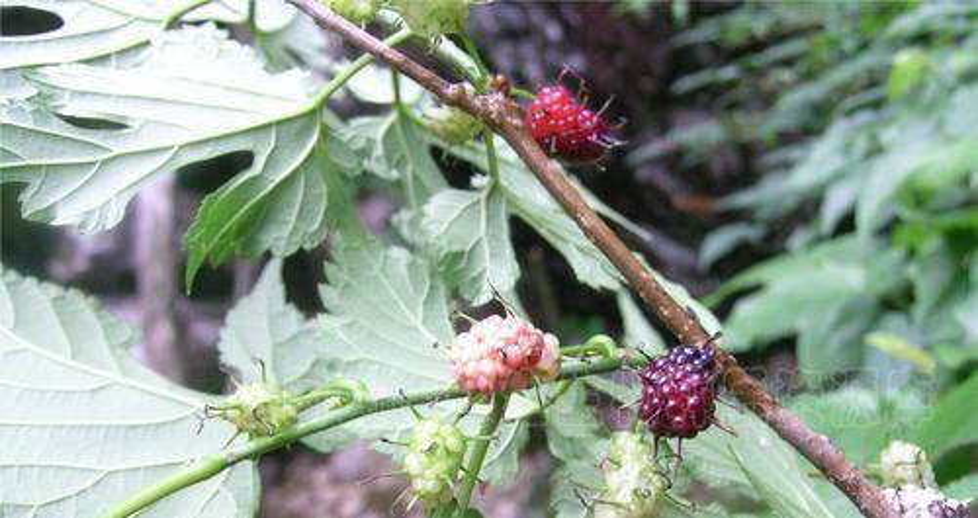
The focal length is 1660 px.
The green stem near (482, 450) is roughly 0.002 m across.
The fruit cluster near (503, 354) is approximately 0.009 m in width.
A grasp on the dark purple mulberry near (679, 391) requires a jaw opening of about 0.010 m.
Of the fruit cluster near (503, 354) and the large green leaf near (396, 343), the one in front from the camera's view is the fruit cluster.
Based on the photo, the length of the green unripe fruit near (435, 460) is estimated at 0.011 m.
